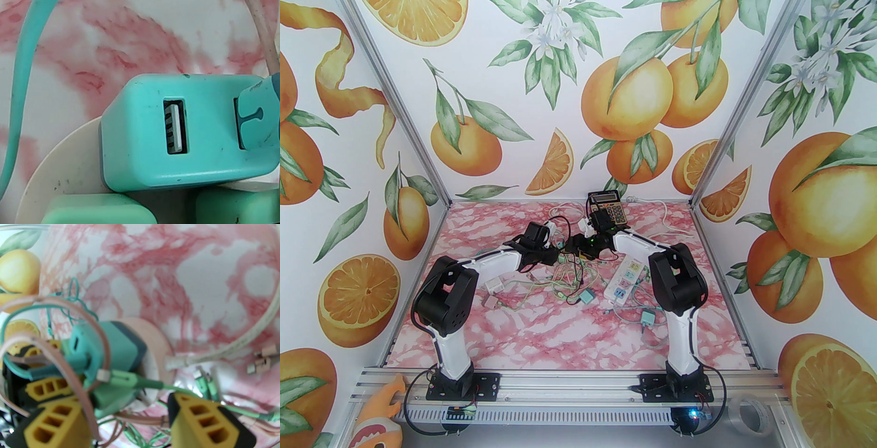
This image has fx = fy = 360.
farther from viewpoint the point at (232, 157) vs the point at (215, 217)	the point at (215, 217)
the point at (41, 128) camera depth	14.6 cm
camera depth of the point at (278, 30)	18.4 cm
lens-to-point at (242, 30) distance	17.8 cm
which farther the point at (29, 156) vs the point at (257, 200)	the point at (29, 156)
